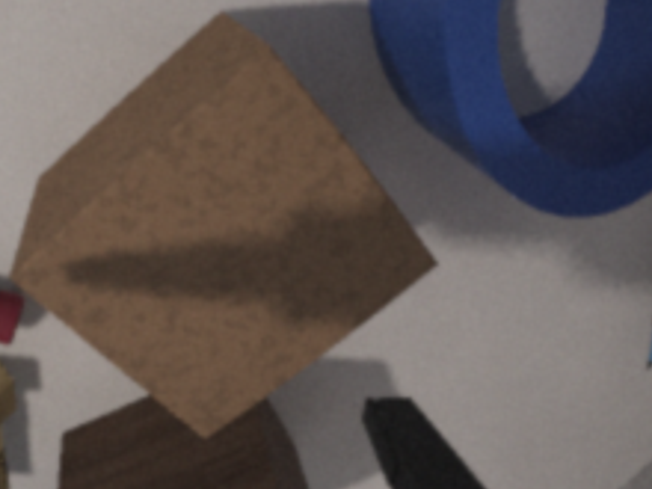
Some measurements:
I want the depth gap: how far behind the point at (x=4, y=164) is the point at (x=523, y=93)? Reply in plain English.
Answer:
How much farther the point at (x=523, y=93) is than the point at (x=4, y=164) from the camera: 40 millimetres.
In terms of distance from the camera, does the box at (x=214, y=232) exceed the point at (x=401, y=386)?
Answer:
No.
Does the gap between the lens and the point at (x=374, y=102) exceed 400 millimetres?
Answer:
No.
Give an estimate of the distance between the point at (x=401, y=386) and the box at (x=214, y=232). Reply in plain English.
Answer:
Measured point to point, the point at (x=401, y=386) and the box at (x=214, y=232) are 143 millimetres apart.
